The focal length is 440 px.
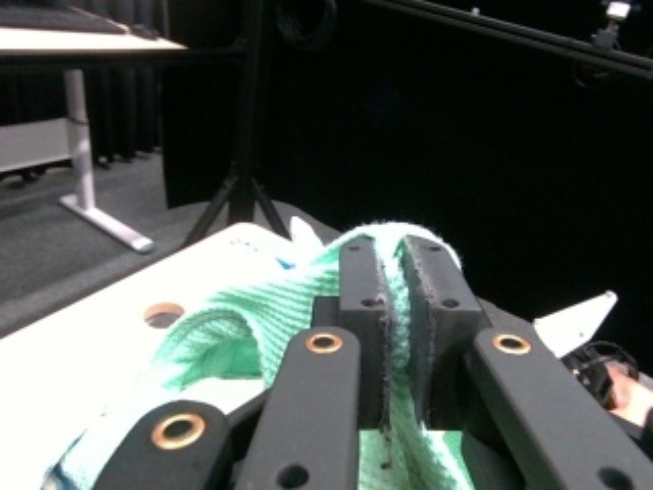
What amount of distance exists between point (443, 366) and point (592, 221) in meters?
1.274

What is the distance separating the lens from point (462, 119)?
1.267m

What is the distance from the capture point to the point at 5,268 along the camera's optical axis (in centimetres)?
153.2

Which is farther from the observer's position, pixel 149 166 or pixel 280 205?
pixel 149 166

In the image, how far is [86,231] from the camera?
1789 millimetres

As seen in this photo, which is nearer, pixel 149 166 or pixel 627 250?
pixel 627 250

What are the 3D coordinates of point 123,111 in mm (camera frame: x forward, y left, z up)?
(2243, 1002, 663)

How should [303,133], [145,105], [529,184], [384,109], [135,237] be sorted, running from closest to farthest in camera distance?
[529,184], [384,109], [303,133], [135,237], [145,105]

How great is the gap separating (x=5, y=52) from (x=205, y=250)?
73.5cm

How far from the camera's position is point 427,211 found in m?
1.426

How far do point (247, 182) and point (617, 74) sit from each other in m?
1.259

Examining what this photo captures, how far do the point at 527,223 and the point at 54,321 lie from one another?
1166 millimetres

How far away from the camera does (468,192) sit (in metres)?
1.326

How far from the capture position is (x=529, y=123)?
1.163m

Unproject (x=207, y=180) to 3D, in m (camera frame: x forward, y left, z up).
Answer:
(1.759, 0.463, 0.251)

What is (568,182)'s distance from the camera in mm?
1152

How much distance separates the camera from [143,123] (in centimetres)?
238.0

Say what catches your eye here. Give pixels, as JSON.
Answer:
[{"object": "green weave", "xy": [225, 337]}]
